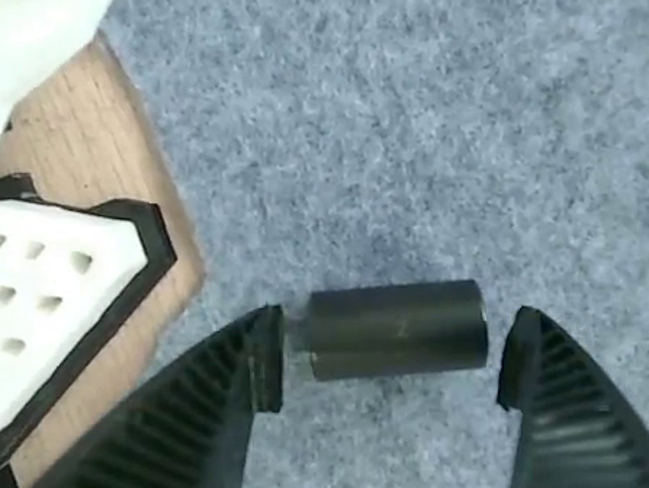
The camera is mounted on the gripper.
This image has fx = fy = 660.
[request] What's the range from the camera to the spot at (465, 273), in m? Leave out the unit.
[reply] 0.138
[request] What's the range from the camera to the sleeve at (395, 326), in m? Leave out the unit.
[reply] 0.126
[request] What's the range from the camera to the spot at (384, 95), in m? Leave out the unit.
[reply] 0.134
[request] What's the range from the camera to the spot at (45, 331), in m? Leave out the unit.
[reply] 0.127
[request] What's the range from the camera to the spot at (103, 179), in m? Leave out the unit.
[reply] 0.143
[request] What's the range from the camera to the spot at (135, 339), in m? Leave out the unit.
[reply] 0.146
